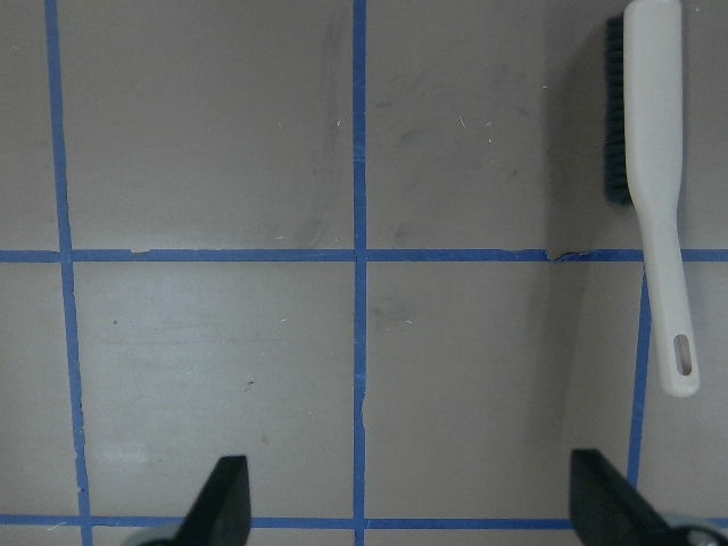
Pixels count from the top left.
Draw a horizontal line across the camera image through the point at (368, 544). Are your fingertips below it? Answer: No.
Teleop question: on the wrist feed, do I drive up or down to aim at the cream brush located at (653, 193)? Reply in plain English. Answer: Nudge it up.
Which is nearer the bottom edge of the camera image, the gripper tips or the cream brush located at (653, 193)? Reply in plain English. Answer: The gripper tips are nearer the bottom of the camera image than the cream brush located at (653, 193).
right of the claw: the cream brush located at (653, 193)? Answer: Yes
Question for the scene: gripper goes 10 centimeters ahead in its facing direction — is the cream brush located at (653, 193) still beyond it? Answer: Yes
